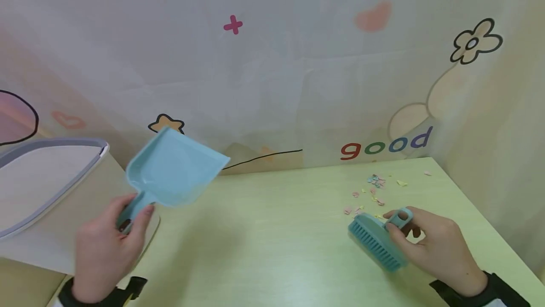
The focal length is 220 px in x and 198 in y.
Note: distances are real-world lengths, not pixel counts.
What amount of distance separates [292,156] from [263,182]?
0.12m

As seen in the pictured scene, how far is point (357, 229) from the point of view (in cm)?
46.6

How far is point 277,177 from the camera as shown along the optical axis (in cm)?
66.0

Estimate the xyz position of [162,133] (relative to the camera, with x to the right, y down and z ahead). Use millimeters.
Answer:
(-195, -42, 399)

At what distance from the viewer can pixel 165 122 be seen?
1.742ft

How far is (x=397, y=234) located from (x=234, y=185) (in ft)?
1.42

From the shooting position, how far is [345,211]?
56.0 cm

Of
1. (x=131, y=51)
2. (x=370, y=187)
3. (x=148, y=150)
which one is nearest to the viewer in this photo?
(x=148, y=150)

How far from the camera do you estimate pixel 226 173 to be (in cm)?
66.5

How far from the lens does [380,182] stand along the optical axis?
619 millimetres

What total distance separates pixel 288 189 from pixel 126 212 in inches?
16.04

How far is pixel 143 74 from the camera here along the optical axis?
0.47 m

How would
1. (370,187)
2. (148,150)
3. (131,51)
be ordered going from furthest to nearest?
1. (370,187)
2. (131,51)
3. (148,150)

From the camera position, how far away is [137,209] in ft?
1.11

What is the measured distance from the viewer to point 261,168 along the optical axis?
66.6cm

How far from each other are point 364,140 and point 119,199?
1.903 ft

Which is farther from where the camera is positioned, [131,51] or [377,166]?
[377,166]

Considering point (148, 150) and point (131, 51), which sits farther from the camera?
point (131, 51)

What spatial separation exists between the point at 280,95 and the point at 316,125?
0.441 feet

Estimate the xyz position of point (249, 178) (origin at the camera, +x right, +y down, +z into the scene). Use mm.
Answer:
(-60, 83, 666)

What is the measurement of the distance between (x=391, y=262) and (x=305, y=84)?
44.1 centimetres

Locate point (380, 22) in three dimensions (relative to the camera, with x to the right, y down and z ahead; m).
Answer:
(0.218, -0.285, 0.426)
